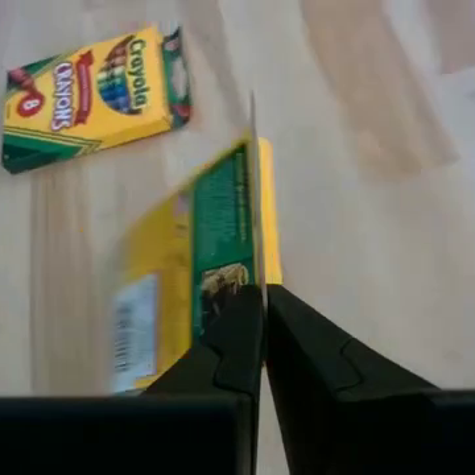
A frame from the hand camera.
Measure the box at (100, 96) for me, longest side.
I make the box at (100, 96) about 0.108m.

